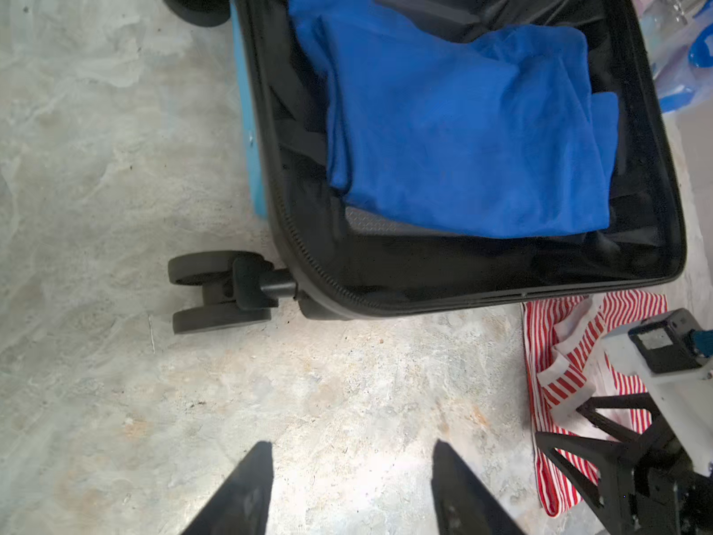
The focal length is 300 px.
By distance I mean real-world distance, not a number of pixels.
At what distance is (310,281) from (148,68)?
0.222m

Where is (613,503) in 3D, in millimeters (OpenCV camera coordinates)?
(184, 157, 206)

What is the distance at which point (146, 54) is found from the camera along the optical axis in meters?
0.229

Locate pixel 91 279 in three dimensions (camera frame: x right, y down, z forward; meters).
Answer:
(-0.170, 0.007, 0.190)

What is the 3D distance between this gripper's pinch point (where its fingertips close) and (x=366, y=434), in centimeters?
16.1

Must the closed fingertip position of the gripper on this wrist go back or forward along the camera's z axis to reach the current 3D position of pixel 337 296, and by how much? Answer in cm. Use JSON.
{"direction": "forward", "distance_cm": 3.4}

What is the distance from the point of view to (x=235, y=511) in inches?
2.42

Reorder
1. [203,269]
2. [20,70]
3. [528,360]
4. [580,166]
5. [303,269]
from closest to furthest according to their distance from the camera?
[303,269] < [203,269] < [20,70] < [580,166] < [528,360]

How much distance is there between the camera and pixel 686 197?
0.500m

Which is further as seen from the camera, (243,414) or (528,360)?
(528,360)

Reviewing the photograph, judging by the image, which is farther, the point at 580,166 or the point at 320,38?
the point at 580,166

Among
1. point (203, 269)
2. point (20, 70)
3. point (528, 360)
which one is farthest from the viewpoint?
point (528, 360)

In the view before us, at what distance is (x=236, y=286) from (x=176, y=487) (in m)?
0.133

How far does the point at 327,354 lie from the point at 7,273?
0.666ft

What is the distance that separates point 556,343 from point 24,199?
46.4cm

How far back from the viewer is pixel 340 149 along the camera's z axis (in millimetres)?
195

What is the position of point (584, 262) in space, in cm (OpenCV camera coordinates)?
(23.0, -0.4, 30.5)

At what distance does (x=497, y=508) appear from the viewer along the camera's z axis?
6.4 centimetres

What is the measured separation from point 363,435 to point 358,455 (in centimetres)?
1.4

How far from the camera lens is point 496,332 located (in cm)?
30.3

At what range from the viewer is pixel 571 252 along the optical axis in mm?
311

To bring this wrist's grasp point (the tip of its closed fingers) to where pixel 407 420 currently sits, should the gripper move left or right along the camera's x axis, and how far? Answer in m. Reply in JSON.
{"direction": "right", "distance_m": 0.044}

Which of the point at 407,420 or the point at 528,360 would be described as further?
the point at 528,360

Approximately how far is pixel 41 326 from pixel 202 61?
207 millimetres

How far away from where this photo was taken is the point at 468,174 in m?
0.245

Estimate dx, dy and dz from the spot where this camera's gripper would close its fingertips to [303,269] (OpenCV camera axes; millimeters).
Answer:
(-21, -55, 31)

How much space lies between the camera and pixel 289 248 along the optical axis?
0.123 metres
